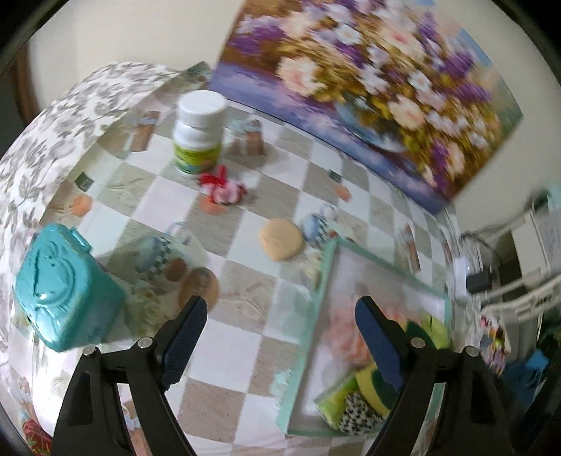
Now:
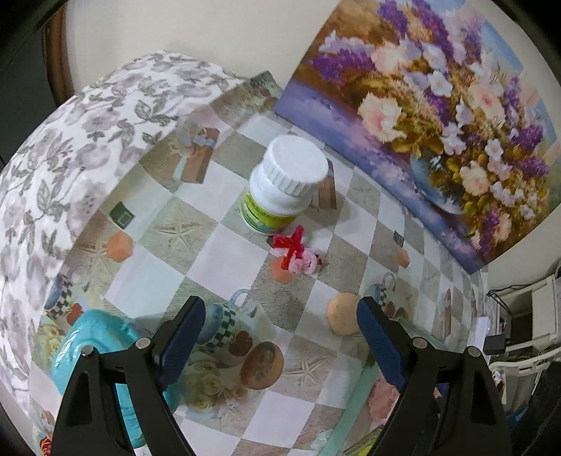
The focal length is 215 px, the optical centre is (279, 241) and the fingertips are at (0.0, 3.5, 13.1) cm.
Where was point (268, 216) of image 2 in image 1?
[189, 154]
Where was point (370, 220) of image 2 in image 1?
[302, 162]
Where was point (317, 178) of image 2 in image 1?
[215, 110]
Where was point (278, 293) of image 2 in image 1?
[209, 223]
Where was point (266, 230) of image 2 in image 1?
[193, 171]
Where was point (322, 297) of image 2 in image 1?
[254, 225]
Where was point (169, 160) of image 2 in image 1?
[120, 138]
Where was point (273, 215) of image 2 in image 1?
[192, 151]
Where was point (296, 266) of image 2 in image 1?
[221, 196]
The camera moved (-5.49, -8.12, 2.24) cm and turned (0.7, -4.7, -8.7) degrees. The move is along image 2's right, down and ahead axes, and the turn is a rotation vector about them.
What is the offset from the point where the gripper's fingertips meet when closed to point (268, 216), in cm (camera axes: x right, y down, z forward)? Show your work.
Match in image 1: (189, 154)
Lens distortion: too large to triangulate
Depth by eye ≈ 18.8 cm
Right of the camera = (x - centre x) × depth / focal length = (268 - 279) × 18.8 / 215 = -1.0 cm
Down from the camera = (y - centre y) × depth / focal length = (216 - 241) × 18.8 / 215 = -2.2 cm
Offset = (right, down, depth) - fingertips = (-1.0, -2.2, 18.8) - (0.0, 3.5, 13.1) = (-1.0, -5.7, 5.7) cm
Between the fingers? no
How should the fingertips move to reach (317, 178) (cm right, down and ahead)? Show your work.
Match in image 1: (215, 110)
Lens distortion: too large to triangulate
Depth by eye ≈ 15.1 cm
Right of the camera ≈ 2.7 cm
Down from the camera ≈ -4.6 cm
Offset = (right, down, depth) - fingertips = (2.7, -4.6, 15.1) - (0.0, 3.5, 13.1) = (2.7, -8.1, 2.0) cm
Between the fingers? no
